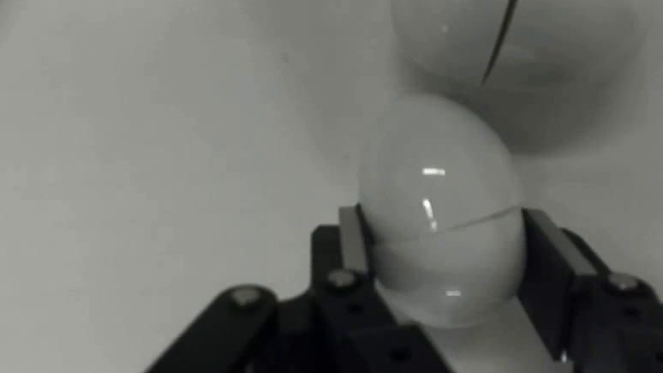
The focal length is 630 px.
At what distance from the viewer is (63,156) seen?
0.642 feet

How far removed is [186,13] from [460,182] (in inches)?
3.68

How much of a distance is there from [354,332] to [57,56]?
0.14 m

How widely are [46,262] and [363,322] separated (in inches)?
5.28

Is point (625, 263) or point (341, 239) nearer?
point (341, 239)

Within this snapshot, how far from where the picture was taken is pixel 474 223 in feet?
0.49

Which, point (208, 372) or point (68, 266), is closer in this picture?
point (208, 372)

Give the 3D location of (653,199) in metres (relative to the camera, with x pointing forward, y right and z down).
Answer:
(0.178, 0.090, 0.004)

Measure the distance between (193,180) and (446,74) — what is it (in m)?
0.09

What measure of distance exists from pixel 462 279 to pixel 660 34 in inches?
3.39

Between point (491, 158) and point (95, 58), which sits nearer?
point (491, 158)

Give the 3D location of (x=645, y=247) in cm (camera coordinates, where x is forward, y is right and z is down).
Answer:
(18.1, 9.0, 1.7)

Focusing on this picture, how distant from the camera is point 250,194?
191mm

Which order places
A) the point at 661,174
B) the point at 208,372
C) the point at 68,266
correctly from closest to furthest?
the point at 208,372 → the point at 661,174 → the point at 68,266

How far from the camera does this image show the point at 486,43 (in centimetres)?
14.2

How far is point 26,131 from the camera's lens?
196 mm

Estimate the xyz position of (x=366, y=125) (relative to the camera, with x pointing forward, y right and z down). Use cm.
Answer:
(18.2, 1.0, -1.8)

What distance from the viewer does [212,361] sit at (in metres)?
0.10

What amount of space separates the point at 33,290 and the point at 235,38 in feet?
0.35

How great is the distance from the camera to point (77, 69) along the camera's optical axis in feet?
0.62

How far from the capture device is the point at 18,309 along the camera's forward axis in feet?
0.69

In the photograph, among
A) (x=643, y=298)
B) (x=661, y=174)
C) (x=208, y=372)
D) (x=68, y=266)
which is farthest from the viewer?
(x=68, y=266)

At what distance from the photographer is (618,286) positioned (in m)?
0.13
